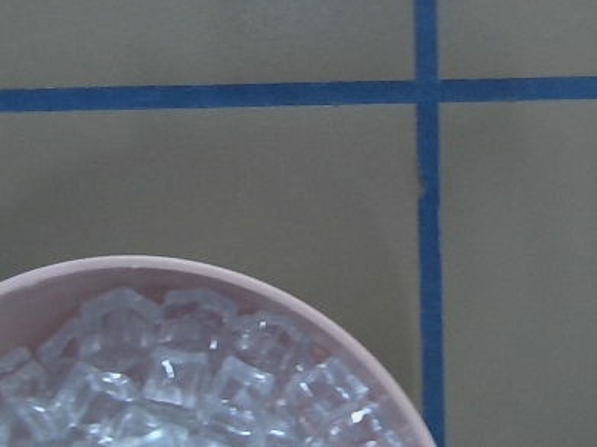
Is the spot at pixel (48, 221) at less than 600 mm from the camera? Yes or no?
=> Yes.
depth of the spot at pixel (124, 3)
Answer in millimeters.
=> ~312 mm.
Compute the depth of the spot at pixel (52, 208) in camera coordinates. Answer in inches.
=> ~12.4 in.
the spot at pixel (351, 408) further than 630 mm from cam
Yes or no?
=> No.
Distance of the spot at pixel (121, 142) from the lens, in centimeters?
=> ~31.3 cm.
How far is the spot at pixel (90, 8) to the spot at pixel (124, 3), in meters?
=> ~0.015 m.
